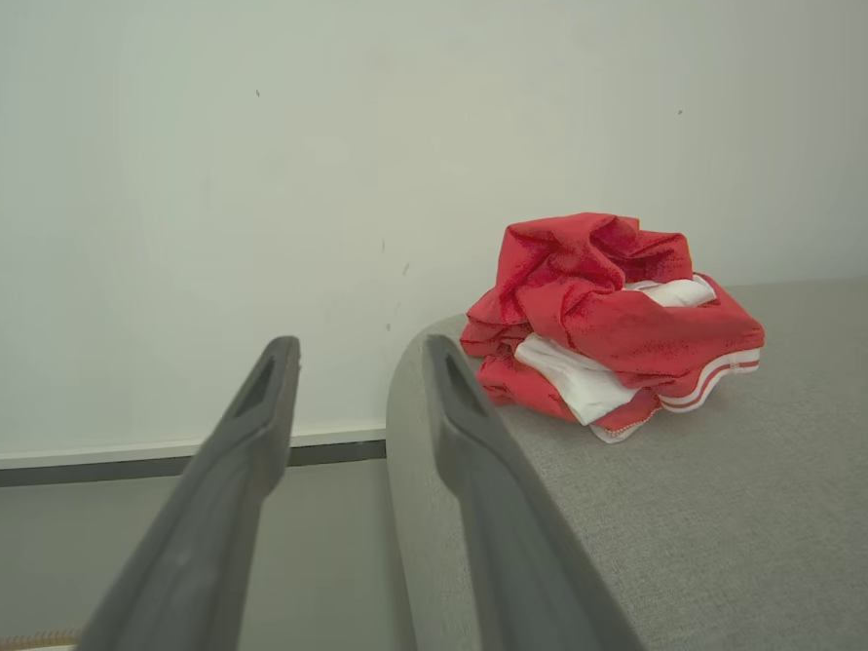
Question: Distance, the clothing at pixel (602, 320) to the seat at pixel (778, 516)?
Answer: about 0.147 m

Question: the clothing at pixel (602, 320) how wide
Answer: about 0.180 m

Question: What's the range from the camera to the seat at pixel (778, 516)?
Answer: about 0.262 m

